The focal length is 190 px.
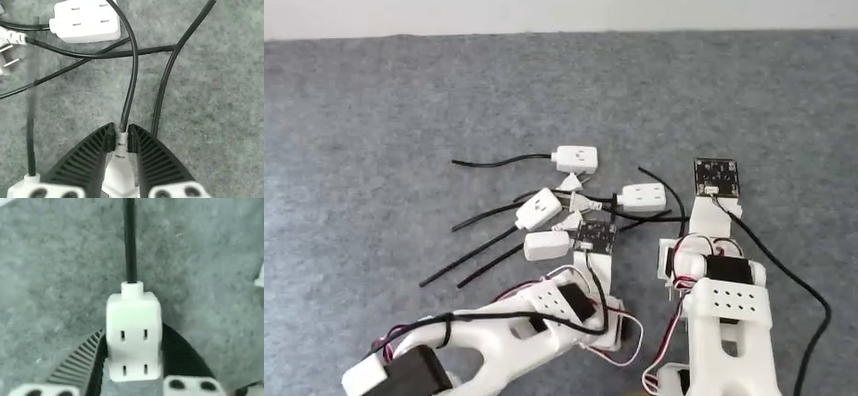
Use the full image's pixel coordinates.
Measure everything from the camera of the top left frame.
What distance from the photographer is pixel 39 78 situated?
6.52 inches

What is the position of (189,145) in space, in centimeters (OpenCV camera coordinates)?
(5.2, 4.2, 16.4)

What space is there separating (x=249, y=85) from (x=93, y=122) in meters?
0.139

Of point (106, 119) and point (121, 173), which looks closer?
point (121, 173)

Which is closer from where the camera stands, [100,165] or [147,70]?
[100,165]

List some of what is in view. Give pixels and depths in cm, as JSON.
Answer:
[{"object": "plug", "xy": [120, 175], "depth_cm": 12.9}]

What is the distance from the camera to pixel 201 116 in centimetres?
16.4

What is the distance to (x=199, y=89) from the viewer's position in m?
0.163

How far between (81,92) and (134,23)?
7.6 centimetres

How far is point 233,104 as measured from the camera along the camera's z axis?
16.3cm

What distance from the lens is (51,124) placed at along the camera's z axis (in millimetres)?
167

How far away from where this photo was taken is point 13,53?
16.5 cm

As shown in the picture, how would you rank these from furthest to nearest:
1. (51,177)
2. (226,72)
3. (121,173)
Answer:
(226,72) → (121,173) → (51,177)

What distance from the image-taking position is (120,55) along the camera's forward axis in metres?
0.162

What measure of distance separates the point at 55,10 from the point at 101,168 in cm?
12.4

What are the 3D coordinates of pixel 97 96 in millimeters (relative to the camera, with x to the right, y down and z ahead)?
(-28, -1, 165)

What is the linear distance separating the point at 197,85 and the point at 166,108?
34 millimetres

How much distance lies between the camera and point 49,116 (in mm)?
166
